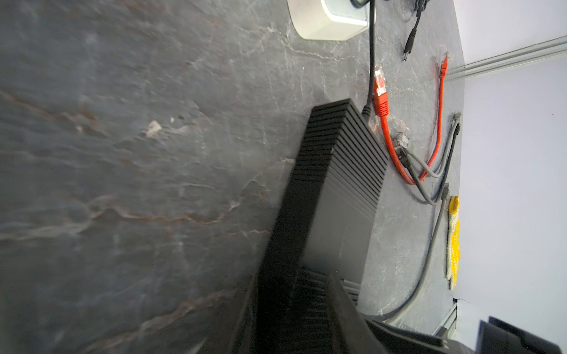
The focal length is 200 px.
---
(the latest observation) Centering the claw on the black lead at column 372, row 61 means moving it 8 centimetres right and 9 centimetres up.
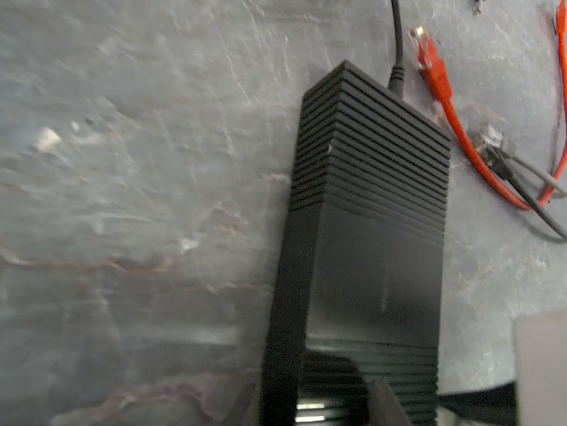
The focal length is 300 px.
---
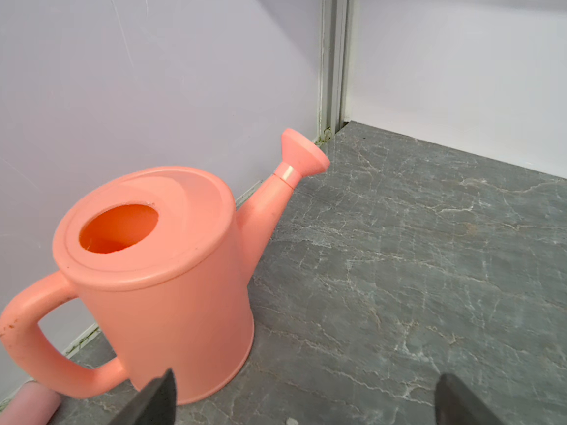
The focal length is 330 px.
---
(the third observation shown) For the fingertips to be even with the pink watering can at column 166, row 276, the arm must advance 7 centimetres.
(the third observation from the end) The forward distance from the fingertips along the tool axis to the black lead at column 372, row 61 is 14 centimetres.
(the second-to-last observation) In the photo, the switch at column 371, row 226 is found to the right of the gripper.
